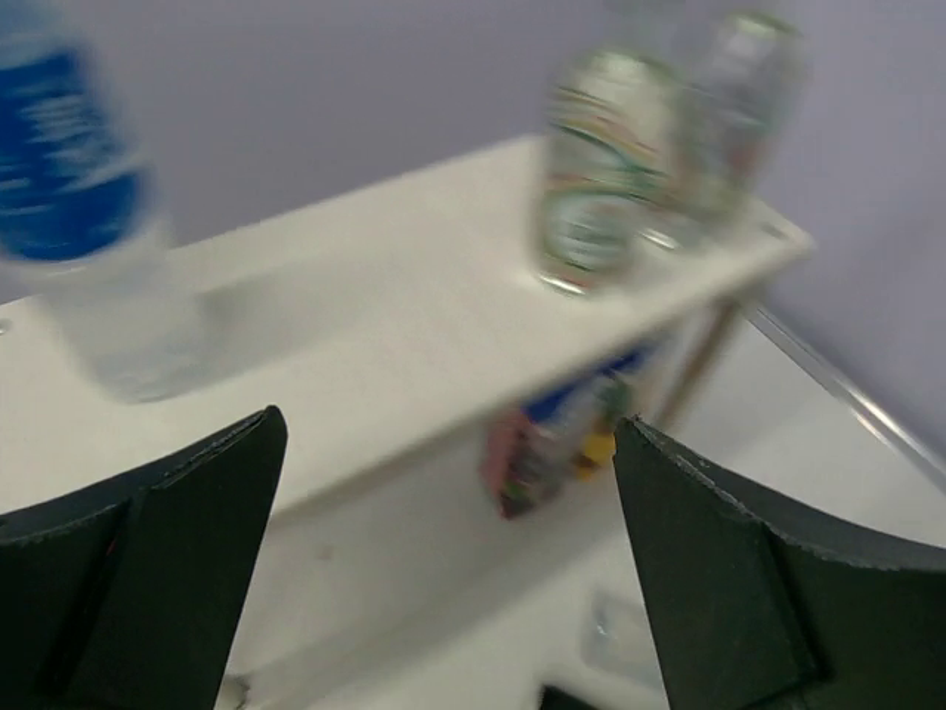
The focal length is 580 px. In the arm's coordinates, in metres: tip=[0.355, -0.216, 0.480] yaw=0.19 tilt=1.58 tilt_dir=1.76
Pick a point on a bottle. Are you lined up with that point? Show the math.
Bottle: at (609, 159)
Going straight down, the gripper lands at: (446, 588)
Error right in the image ≈ 0.071 m
Error up in the image ≈ 0.169 m
Image right, in the arm's axes = (cos(yaw), sin(yaw)) = (cos(0.19), sin(0.19)) = (0.982, 0.189)
Image up, in the arm's axes = (-sin(yaw), cos(yaw)) = (-0.189, 0.982)
Move = error right × image right + error up × image up = 0.071 × (0.982, 0.189) + 0.169 × (-0.189, 0.982) = (0.038, 0.179) m
Goal = tip + move = (0.355, -0.216) + (0.038, 0.179) = (0.393, -0.037) m
Distance to move = √(0.038² + 0.179²) = 0.183 m
Lined up (within 0.02 m)? 0.183 ≥ 0.02, so no
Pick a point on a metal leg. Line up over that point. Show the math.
Metal leg: at (720, 332)
Going straight down, the gripper lands at: (446, 588)
Error right in the image ≈ 0.214 m
Error up in the image ≈ 0.239 m
Image right, in the arm's axes = (cos(yaw), sin(yaw)) = (cos(0.19), sin(0.19)) = (0.982, 0.189)
Image up, in the arm's axes = (-sin(yaw), cos(yaw)) = (-0.189, 0.982)
Move = error right × image right + error up × image up = 0.214 × (0.982, 0.189) + 0.239 × (-0.189, 0.982) = (0.165, 0.275) m
Goal = tip + move = (0.355, -0.216) + (0.165, 0.275) = (0.520, 0.059) m
Distance to move = √(0.165² + 0.275²) = 0.321 m
Lined up before the move (within 0.02 m)? 0.321 ≥ 0.02, so no
